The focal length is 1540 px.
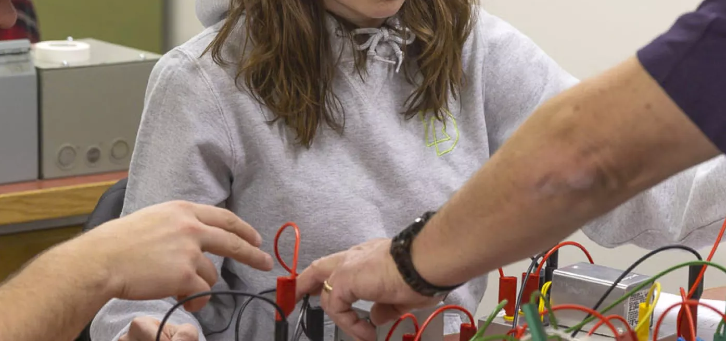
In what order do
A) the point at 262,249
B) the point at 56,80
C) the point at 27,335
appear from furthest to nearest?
the point at 56,80, the point at 262,249, the point at 27,335

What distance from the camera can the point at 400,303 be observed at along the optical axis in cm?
143

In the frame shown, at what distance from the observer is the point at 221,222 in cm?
163

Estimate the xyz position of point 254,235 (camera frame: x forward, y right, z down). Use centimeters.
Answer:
(165, -11, 7)

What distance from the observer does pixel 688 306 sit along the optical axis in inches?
64.1

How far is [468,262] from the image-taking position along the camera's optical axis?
129cm

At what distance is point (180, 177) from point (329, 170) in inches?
8.0

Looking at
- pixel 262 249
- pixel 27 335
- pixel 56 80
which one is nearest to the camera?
pixel 27 335

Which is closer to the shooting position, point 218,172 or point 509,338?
point 509,338

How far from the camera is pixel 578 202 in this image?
115 cm

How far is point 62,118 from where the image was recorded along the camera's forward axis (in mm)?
2939

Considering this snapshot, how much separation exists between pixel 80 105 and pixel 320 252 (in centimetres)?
102

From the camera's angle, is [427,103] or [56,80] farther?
[56,80]

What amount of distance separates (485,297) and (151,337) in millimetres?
1600

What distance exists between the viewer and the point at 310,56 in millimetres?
2075

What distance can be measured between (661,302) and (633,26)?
1.52 meters

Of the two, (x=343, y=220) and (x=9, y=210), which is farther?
(x=9, y=210)

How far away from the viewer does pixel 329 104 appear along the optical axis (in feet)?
6.87

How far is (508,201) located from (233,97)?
90cm

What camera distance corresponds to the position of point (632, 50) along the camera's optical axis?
3.22 metres

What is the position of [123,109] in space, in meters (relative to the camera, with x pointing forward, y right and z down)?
(3.00, -0.46, -0.12)

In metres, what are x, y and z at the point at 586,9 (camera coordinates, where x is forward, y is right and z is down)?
(3.39, 0.50, -0.36)

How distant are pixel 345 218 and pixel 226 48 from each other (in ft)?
0.93
